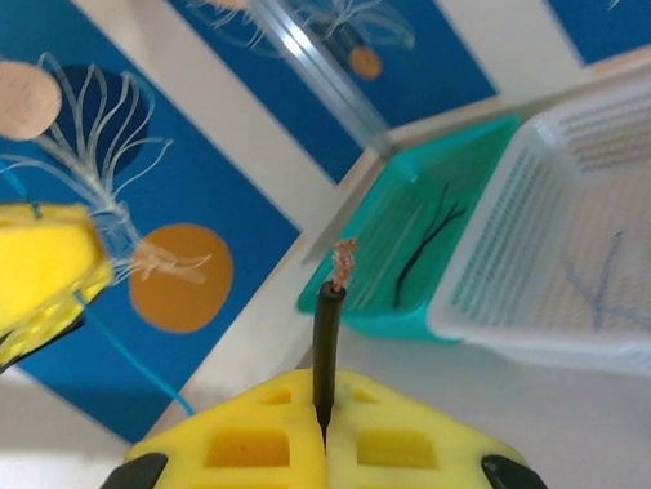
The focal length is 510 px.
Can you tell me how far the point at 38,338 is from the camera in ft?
0.599

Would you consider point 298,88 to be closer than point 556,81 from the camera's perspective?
No

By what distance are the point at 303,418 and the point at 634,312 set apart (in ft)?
1.663

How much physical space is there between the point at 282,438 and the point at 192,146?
74.9cm

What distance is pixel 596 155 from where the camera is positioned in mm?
633

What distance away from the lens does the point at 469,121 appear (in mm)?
796

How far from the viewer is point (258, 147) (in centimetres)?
83.2

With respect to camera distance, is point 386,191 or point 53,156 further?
point 386,191

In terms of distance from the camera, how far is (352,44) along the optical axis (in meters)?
0.808

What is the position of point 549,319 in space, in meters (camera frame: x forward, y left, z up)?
(0.547, -0.239, -0.079)

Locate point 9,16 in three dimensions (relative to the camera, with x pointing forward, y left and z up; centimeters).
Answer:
(64.3, 41.9, 30.2)

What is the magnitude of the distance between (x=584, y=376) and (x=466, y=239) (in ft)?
0.589

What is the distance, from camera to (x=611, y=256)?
548mm

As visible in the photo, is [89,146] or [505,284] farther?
[89,146]

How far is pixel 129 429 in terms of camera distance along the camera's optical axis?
71.5 centimetres

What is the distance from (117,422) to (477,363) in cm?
48.9

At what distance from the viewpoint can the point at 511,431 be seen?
495 mm
